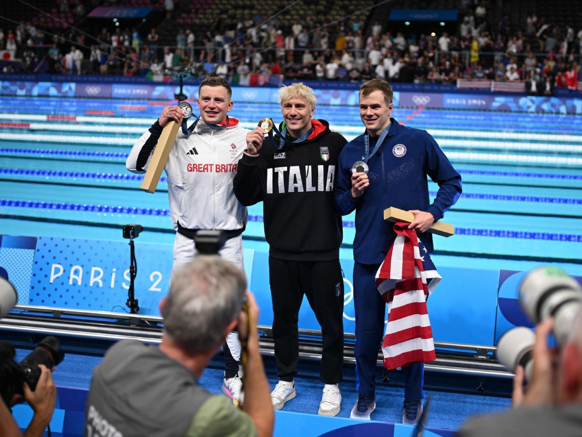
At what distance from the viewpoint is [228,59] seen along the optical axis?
1925 centimetres

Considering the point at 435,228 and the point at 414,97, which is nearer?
the point at 435,228

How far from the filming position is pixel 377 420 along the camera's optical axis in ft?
10.8

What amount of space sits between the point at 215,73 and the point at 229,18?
6745 mm

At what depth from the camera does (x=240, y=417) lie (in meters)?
1.39

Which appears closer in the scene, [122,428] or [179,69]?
[122,428]

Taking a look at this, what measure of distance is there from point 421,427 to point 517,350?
90 centimetres

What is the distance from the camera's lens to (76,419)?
2.69 m

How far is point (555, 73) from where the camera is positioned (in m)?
16.5

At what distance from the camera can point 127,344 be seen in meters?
1.53

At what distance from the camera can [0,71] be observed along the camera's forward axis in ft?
65.8

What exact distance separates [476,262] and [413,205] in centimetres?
323

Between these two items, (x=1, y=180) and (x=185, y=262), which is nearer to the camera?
(x=185, y=262)

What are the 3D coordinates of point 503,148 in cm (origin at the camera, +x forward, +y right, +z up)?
(1100, 406, 133)

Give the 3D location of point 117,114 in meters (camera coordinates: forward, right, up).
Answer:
(14.41, -4.37, 2.63)

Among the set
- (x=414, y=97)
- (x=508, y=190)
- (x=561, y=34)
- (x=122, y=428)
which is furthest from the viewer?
(x=561, y=34)

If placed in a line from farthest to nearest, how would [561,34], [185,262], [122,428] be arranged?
1. [561,34]
2. [185,262]
3. [122,428]

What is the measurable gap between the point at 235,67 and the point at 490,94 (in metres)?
8.24

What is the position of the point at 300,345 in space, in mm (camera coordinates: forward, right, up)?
(3824, 65, -844)

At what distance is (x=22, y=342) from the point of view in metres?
4.13

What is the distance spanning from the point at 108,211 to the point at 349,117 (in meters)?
8.36

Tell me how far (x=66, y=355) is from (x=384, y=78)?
1503 centimetres

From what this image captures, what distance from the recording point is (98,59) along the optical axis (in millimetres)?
19892
